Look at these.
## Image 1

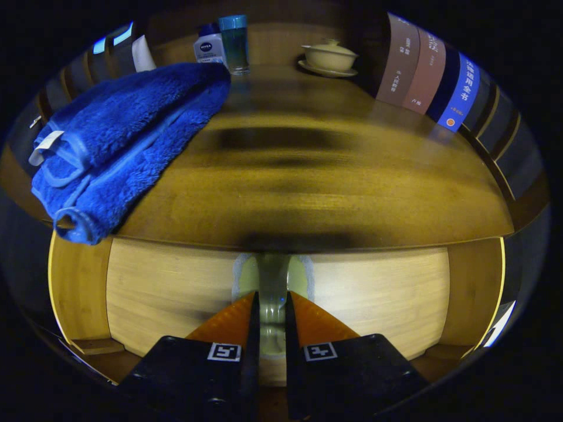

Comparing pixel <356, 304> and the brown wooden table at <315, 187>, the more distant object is pixel <356, 304>.
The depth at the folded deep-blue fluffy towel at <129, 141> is eight centimetres.
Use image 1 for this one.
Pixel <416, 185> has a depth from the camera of ten centimetres.
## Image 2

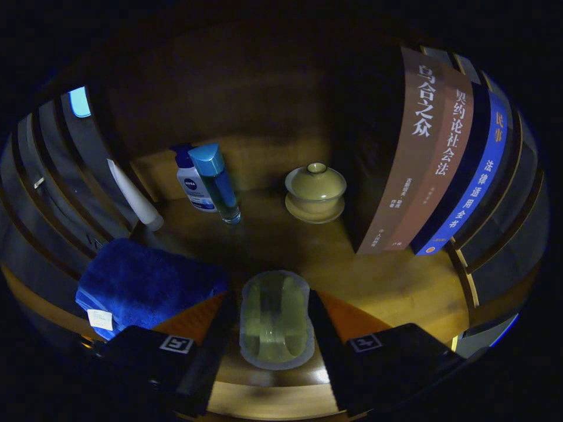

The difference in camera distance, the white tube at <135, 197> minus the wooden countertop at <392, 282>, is four centimetres.
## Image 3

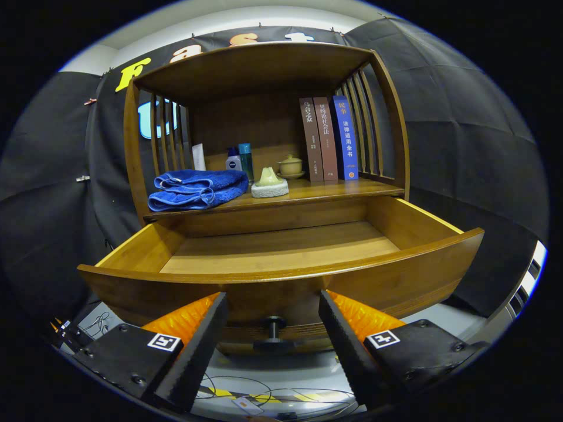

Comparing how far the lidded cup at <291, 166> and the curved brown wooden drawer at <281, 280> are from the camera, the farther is the lidded cup.
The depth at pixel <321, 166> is forty-nine centimetres.
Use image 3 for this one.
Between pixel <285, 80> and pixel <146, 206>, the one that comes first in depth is pixel <146, 206>.
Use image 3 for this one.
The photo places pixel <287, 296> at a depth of thirteen centimetres.
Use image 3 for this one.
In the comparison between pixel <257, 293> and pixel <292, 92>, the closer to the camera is pixel <257, 293>.
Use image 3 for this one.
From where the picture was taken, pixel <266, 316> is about thirteen centimetres away.
